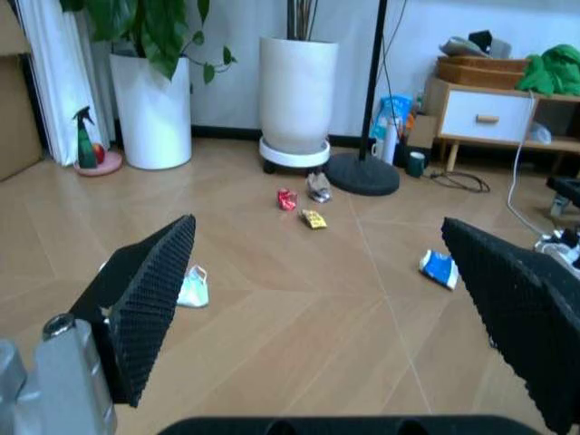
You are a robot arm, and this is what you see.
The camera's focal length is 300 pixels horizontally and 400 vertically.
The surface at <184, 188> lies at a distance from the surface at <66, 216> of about 0.46 metres.
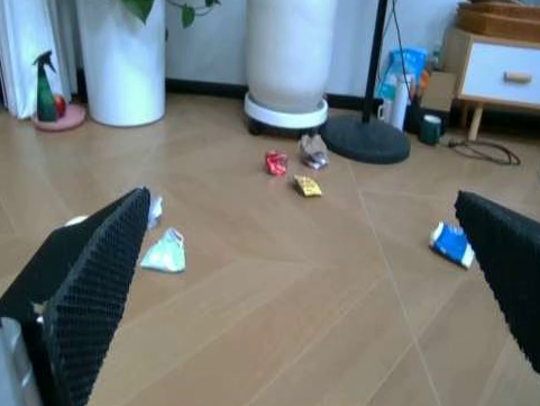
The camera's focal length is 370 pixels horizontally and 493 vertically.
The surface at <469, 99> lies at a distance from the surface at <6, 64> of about 2.12 metres.
